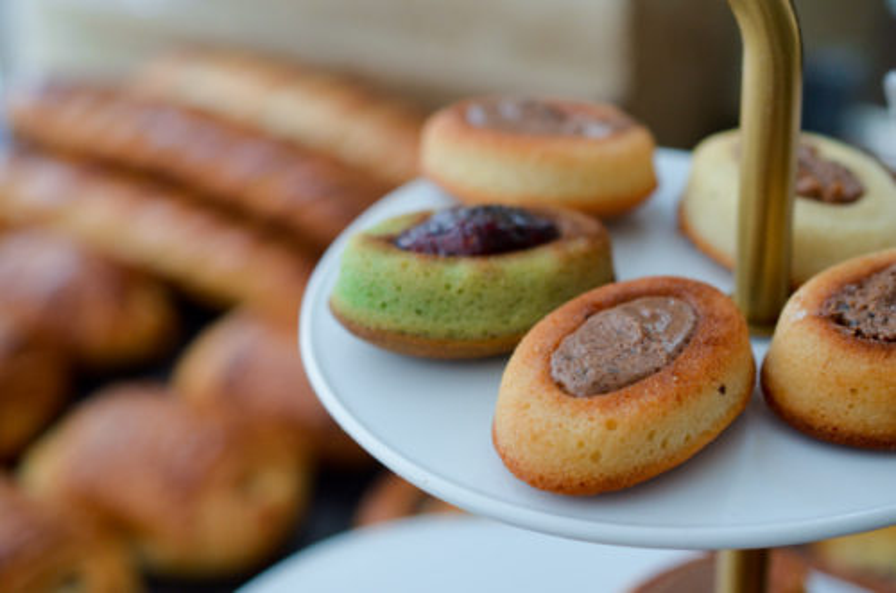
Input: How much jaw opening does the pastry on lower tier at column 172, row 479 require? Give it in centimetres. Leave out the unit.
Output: 6.4
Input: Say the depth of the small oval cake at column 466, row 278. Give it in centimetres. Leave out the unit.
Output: 30.4
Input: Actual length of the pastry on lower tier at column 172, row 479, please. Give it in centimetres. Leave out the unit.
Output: 10.2
